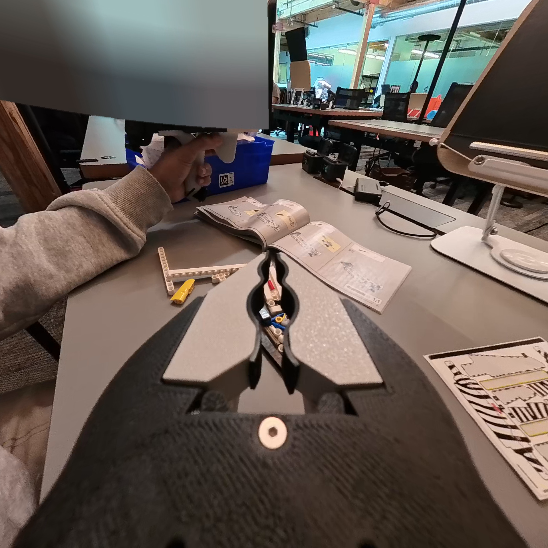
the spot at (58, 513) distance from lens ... 4.2 centimeters
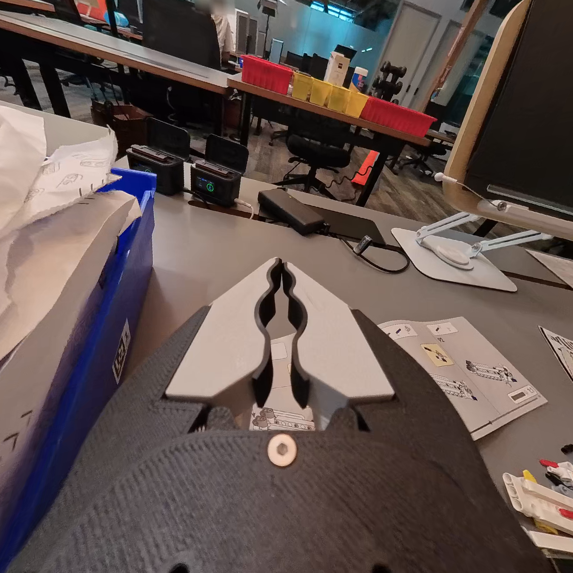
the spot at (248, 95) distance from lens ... 139.0 centimeters
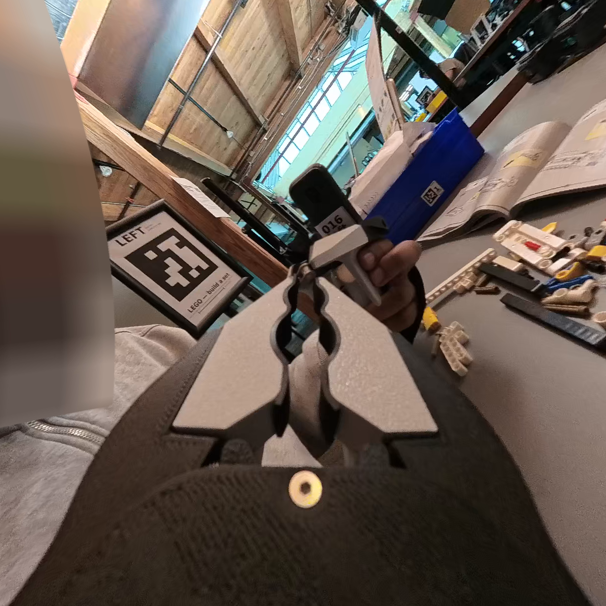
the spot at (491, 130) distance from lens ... 59.7 centimeters
